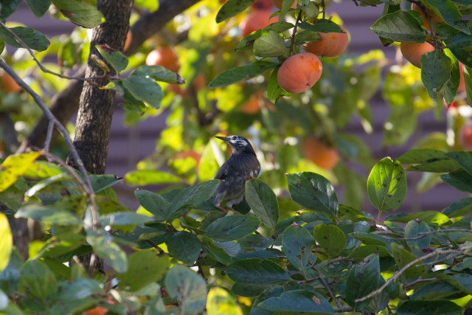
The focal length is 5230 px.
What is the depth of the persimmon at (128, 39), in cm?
837.3
